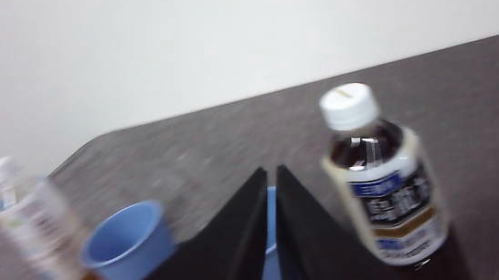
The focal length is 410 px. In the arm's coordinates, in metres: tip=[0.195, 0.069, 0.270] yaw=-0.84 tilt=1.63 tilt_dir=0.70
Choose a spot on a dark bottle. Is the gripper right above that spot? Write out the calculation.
Dark bottle: pixel (387, 184)
Where the gripper would land: below the picture
Offset right in the picture ~ 0.033 m
Offset up in the picture ~ 0.100 m
Picture right, in the arm's axes = (cos(yaw), sin(yaw)) = (cos(-0.84), sin(-0.84)) = (0.667, -0.745)
Picture up, in the arm's axes = (-sin(yaw), cos(yaw)) = (0.745, 0.667)
Move = offset right * picture right + offset up * picture up = 0.033 * (0.667, -0.745) + 0.100 * (0.745, 0.667) = (0.097, 0.042) m
Goal = tip + move = (0.195, 0.069) + (0.097, 0.042) = (0.292, 0.111) m
Length of the move = sqrt(0.097**2 + 0.042**2) = 0.106 m
Lined up (within 0.02 m)? 0.106 >= 0.02, so no
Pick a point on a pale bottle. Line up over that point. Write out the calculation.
Pale bottle: pixel (28, 229)
Where the gripper would land: below the picture
Offset right in the picture ~ -0.314 m
Offset up in the picture ~ 0.255 m
Picture right, in the arm's axes = (cos(yaw), sin(yaw)) = (cos(-0.84), sin(-0.84)) = (0.667, -0.745)
Picture up, in the arm's axes = (-sin(yaw), cos(yaw)) = (0.745, 0.667)
Move = offset right * picture right + offset up * picture up = -0.314 * (0.667, -0.745) + 0.255 * (0.745, 0.667) = (-0.019, 0.404) m
Goal = tip + move = (0.195, 0.069) + (-0.019, 0.404) = (0.176, 0.473) m
Length of the move = sqrt((-0.019)**2 + 0.404**2) = 0.404 m
Lined up before moving (within 0.02 m)? 0.404 >= 0.02, so no
